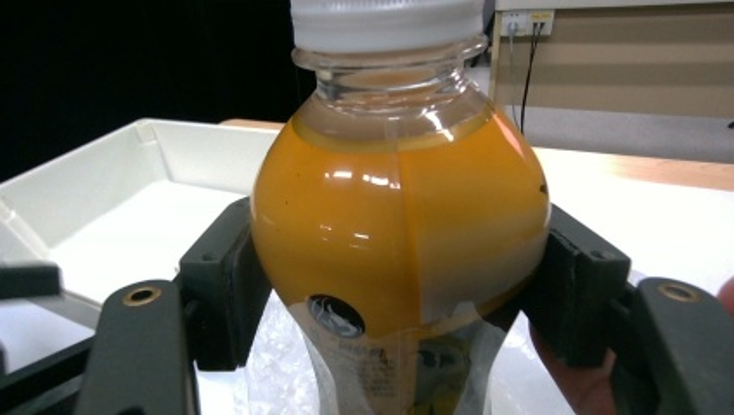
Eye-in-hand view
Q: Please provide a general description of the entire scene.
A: A dark gripper is holding a clear bottle of orange liquid above a white work surface. A shallow white tray lies behind it to the left, with a dark area beyond the tray. In the background to the right, cords are plugged into an outlet on a beige surface.
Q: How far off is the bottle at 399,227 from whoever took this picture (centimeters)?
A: about 5.9 centimetres
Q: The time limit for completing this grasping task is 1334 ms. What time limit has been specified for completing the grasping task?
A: 1334 ms
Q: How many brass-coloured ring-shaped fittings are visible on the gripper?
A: Two brass-coloured ring-shaped fittings are visible.
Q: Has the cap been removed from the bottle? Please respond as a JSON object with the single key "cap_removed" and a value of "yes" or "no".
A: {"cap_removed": "no"}
